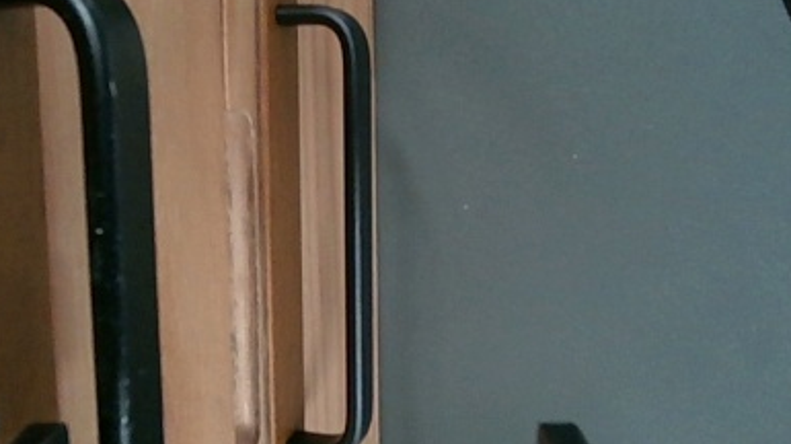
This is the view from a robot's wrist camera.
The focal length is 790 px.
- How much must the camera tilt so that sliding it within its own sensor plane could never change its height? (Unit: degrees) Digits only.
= 20
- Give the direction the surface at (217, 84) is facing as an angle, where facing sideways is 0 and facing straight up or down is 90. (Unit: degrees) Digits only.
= 2
